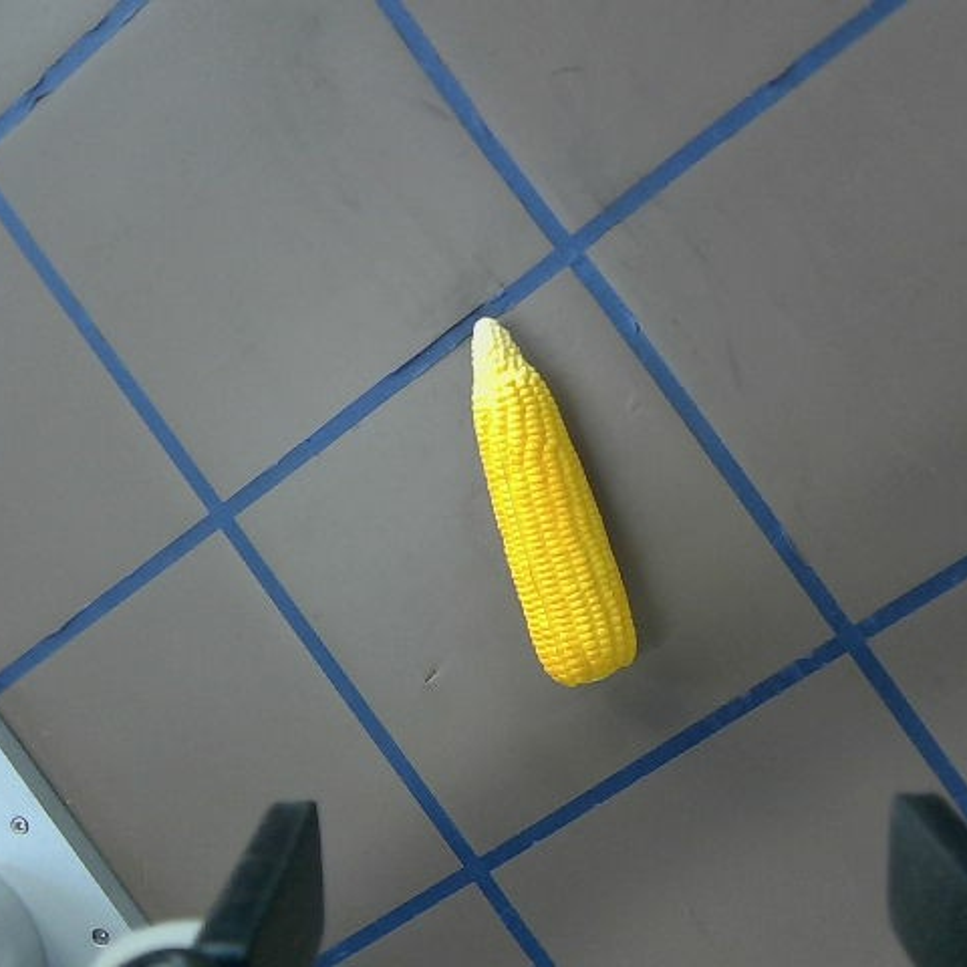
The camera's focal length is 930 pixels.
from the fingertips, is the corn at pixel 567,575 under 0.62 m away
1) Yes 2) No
1) Yes
